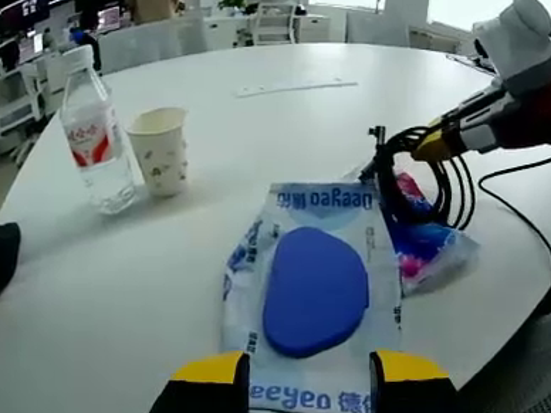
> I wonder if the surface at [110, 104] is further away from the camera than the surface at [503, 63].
Yes.
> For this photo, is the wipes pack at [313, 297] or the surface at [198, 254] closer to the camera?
wipes pack at [313, 297]
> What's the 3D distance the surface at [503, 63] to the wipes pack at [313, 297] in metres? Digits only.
0.233
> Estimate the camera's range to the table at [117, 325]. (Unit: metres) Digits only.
0.193
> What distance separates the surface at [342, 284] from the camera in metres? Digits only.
0.208
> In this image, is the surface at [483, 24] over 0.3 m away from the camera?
No.
